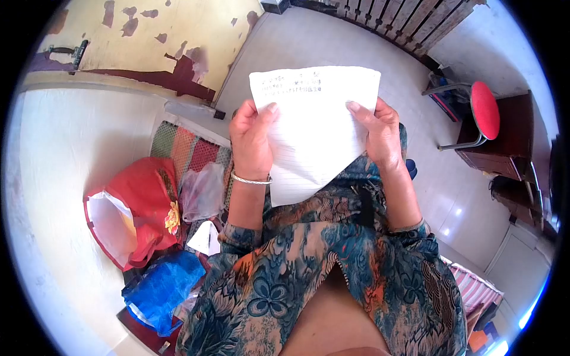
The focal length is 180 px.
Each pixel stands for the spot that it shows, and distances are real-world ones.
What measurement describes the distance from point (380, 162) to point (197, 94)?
0.997 m

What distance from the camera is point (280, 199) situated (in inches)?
13.00

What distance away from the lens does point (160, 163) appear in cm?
52.7

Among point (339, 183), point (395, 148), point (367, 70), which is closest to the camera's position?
point (367, 70)

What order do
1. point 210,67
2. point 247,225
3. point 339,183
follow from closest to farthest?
point 247,225
point 339,183
point 210,67

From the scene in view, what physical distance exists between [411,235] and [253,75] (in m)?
0.354

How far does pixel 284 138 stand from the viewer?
0.260 m

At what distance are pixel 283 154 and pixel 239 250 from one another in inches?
7.28

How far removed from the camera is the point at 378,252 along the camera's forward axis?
0.228m

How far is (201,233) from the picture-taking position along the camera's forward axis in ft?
1.937

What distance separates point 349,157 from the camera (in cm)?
29.6

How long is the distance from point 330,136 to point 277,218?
0.196 metres

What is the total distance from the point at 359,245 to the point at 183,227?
0.642 metres

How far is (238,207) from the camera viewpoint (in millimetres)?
280

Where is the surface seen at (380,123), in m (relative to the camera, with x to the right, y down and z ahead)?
(0.132, -0.079, 0.218)

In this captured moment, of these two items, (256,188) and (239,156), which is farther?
(256,188)

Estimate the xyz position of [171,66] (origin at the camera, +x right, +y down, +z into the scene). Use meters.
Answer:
(-0.510, -0.517, 0.579)

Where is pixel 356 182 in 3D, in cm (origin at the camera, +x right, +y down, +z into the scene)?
(18.9, 0.4, 46.0)

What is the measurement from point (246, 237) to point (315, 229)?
0.121m

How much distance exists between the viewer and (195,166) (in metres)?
0.577

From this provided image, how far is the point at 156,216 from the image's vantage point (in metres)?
0.436

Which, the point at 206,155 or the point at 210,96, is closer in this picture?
the point at 206,155
